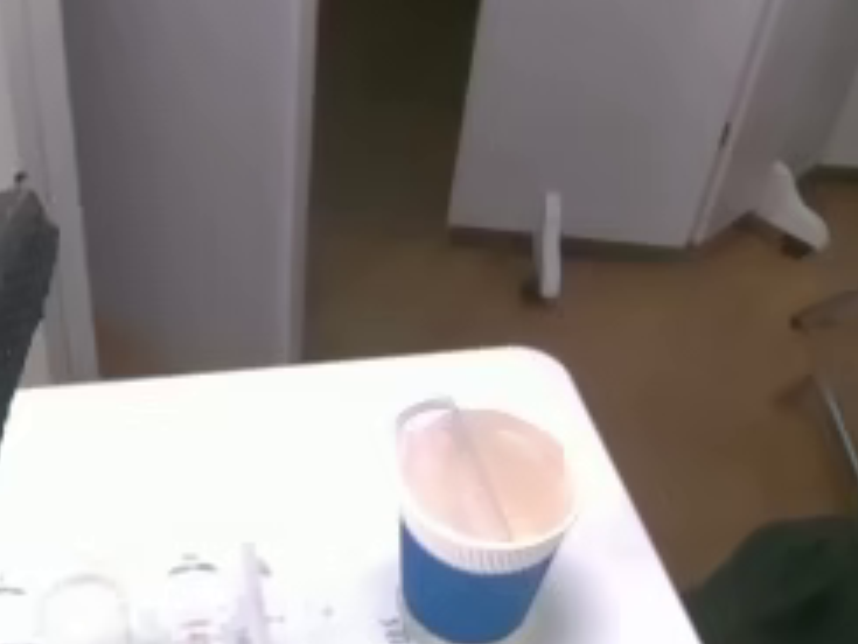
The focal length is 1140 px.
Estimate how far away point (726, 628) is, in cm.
117.1
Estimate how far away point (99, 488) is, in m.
0.557
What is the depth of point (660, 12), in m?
1.589
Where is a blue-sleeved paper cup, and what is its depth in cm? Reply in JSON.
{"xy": [478, 456], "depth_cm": 47.6}
